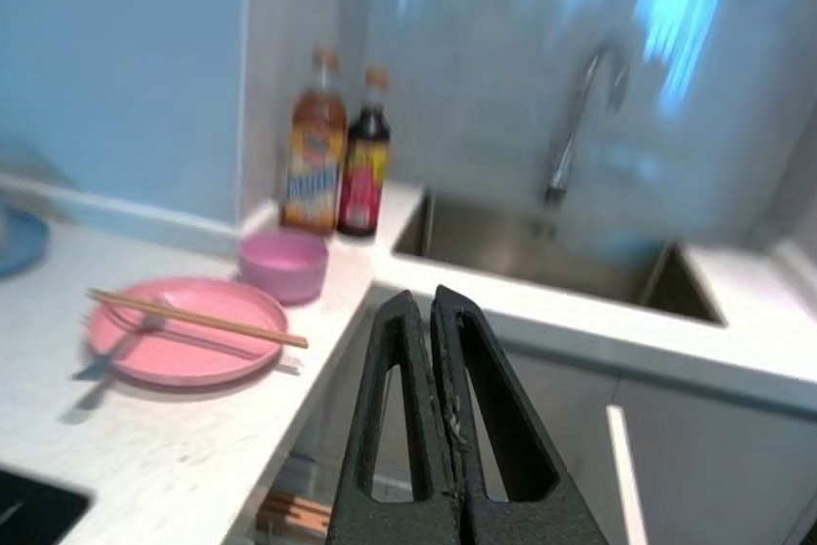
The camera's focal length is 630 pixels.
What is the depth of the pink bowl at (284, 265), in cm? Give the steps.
Actual span ~ 10.3 cm
Edges: (239, 258), (325, 273)
Apparent span = sqrt((325 - 239)**2 + (273 - 258)**2) = 87 px
Depth = focal length * actual span / apparent span = 630 * 10.3 / 87 = 74.6 cm
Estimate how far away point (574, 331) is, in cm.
82.4
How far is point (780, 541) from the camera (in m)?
0.93
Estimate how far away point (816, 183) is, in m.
1.09
